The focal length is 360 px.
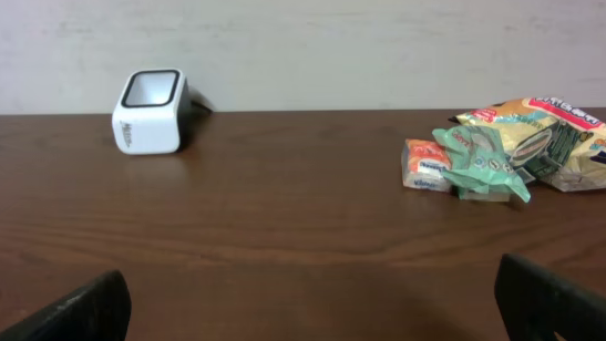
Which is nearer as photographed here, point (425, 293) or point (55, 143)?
point (425, 293)

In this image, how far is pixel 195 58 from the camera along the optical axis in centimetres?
56.9

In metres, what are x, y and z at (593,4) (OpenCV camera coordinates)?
(0.423, -0.241, 0.514)

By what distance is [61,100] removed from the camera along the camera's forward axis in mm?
619

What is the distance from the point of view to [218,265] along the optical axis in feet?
1.070

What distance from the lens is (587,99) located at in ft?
1.929

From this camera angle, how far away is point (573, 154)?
356 mm

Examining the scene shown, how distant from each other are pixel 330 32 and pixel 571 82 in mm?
400

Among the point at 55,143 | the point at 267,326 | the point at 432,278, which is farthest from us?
the point at 55,143

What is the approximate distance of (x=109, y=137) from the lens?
1.791 feet

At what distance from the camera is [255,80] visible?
0.585 m

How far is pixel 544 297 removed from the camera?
0.245 ft

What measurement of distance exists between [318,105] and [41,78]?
1.540 ft

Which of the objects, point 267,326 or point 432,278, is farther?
point 432,278

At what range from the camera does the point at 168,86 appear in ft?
1.667

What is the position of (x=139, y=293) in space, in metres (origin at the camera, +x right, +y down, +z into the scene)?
(-0.137, 0.104, 0.302)

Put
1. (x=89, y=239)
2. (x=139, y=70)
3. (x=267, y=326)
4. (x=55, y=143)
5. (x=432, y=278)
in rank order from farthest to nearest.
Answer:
(x=139, y=70) > (x=55, y=143) > (x=89, y=239) > (x=432, y=278) > (x=267, y=326)

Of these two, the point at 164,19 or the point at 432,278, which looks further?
the point at 164,19

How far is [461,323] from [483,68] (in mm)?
438

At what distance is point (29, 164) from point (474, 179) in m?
0.562

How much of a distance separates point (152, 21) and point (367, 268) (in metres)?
0.482

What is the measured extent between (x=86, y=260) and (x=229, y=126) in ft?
0.957

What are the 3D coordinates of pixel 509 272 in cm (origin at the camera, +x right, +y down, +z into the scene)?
(5.0, 2.5, 8.7)
